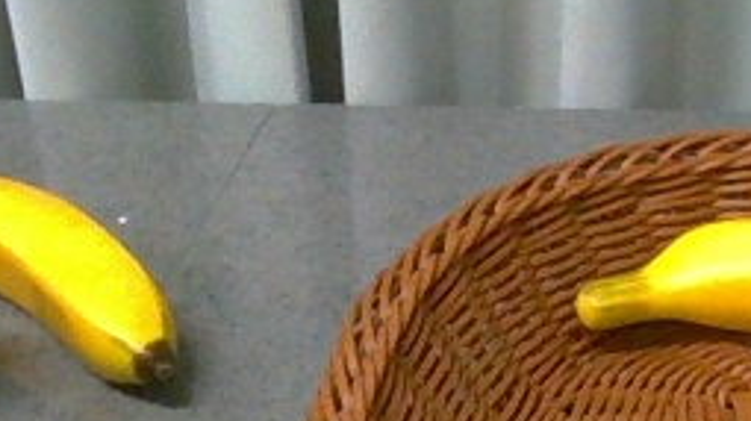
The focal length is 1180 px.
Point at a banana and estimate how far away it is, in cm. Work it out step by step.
Location: (1, 234)
Edge pixels: (0, 292), (61, 199)
Apparent span = sqrt((61 - 0)**2 + (292 - 199)**2) = 111 px
Physical span ~ 4.1 cm
Depth = focal length * physical span / apparent span = 1180 * 4.1 / 111 = 43.6 cm
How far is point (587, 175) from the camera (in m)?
0.39
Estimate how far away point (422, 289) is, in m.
0.33
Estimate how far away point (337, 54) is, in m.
0.64
